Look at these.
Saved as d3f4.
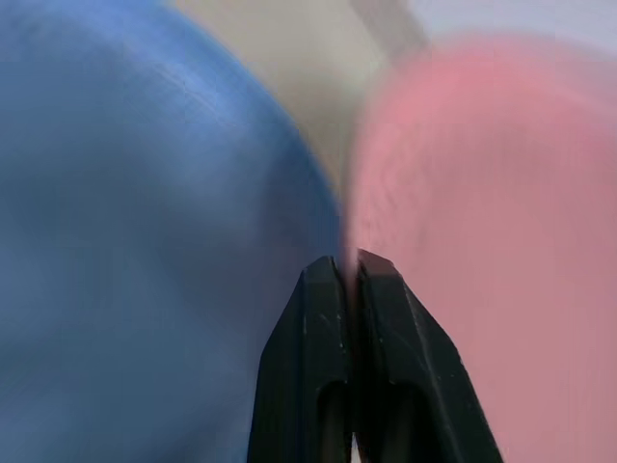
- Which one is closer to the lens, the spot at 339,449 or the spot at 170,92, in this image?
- The spot at 339,449
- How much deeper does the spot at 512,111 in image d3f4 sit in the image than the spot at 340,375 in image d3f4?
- 9.6 cm
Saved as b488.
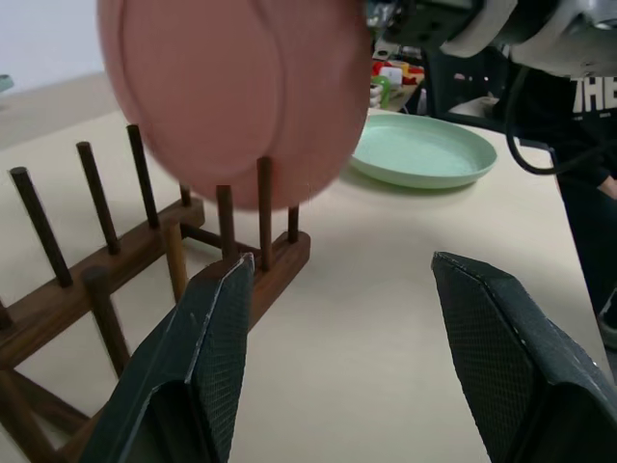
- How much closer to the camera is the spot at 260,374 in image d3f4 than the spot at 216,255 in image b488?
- 23.3 cm
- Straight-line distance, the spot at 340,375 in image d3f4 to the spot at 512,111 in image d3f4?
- 14.4 cm
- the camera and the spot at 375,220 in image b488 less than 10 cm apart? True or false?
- False
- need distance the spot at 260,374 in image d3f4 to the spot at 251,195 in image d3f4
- 9.1 cm
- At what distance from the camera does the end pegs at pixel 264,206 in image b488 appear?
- 23.2 cm
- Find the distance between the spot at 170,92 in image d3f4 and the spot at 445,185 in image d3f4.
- 10.8 cm
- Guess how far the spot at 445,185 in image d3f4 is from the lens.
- 13.5 cm
